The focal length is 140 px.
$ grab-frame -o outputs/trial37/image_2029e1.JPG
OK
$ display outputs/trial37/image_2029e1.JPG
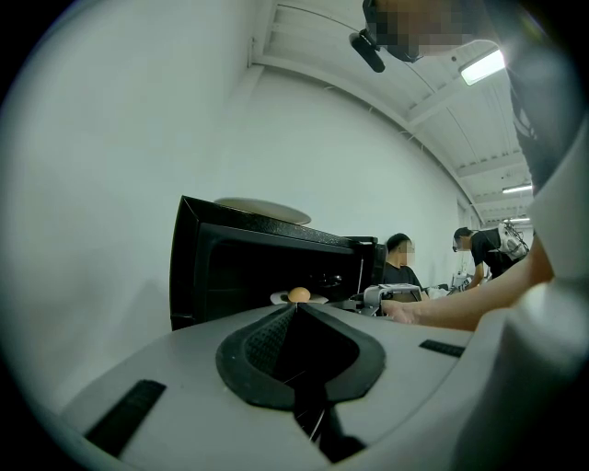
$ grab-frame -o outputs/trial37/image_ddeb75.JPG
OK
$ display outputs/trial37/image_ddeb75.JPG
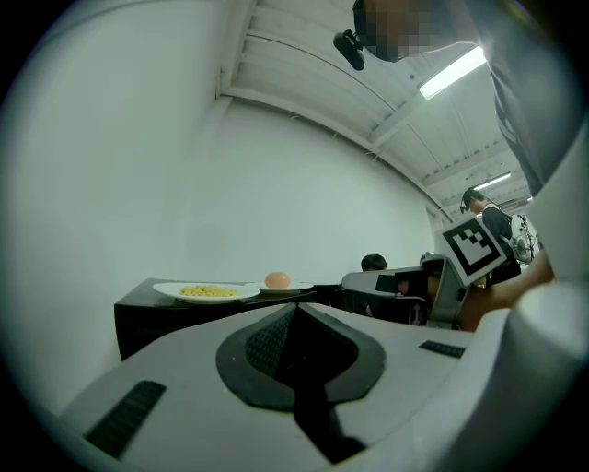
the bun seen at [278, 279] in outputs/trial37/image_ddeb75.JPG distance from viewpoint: 27.4 cm
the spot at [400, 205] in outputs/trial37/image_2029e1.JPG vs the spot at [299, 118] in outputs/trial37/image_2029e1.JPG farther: the spot at [400, 205] in outputs/trial37/image_2029e1.JPG
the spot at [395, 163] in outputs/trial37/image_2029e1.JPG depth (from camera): 124.6 cm
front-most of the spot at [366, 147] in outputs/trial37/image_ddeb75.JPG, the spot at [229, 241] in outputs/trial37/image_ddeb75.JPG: the spot at [229, 241] in outputs/trial37/image_ddeb75.JPG
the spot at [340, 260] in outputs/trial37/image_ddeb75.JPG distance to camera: 112.4 cm
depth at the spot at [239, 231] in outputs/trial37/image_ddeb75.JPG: 87.8 cm
